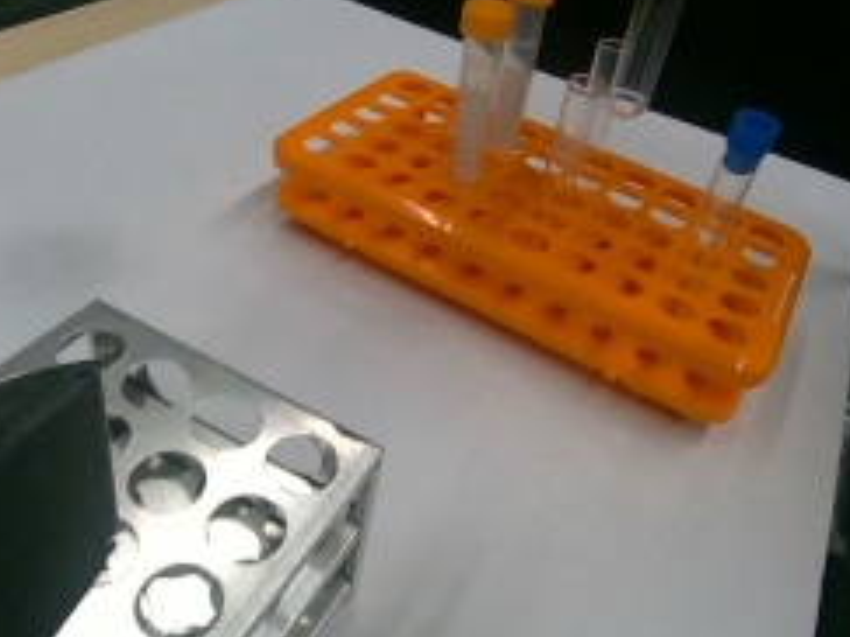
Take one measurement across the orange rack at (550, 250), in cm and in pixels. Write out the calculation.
True span ≈ 23.9 cm
Edge pixels: (286, 133), (781, 339)
Apparent span = √((781 - 286)² + (339 - 133)²) = 536 px
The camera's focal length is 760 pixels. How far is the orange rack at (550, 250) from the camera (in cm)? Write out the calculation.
Distance from the camera = focal length × true span / apparent span = 760 × 23.9 / 536 = 33.9 cm
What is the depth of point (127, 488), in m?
0.181
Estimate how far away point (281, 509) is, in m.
0.184
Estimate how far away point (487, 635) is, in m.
0.247
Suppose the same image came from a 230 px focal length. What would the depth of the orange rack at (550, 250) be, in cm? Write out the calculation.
Distance from the camera = focal length × true span / apparent span = 230 × 23.9 / 536 = 10.3 cm
